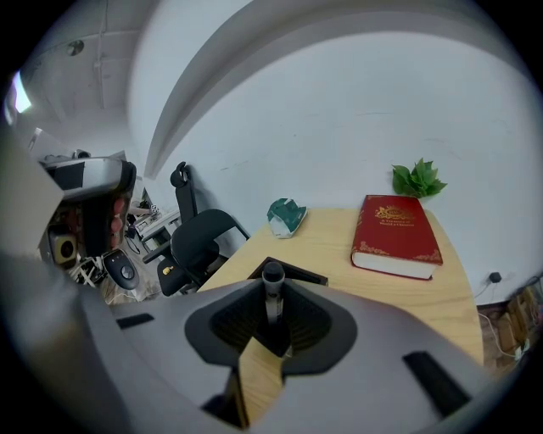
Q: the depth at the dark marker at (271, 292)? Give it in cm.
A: 10.0
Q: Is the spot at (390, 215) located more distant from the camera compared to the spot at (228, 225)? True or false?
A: False
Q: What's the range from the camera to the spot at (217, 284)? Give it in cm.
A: 31.3
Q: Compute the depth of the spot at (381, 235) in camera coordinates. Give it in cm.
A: 23.0
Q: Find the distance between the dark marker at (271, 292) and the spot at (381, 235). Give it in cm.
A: 27.0
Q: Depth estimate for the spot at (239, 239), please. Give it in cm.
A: 103.5
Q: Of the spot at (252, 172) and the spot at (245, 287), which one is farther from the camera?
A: spot at (252, 172)
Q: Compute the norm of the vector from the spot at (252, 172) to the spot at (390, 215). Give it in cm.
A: 58.2
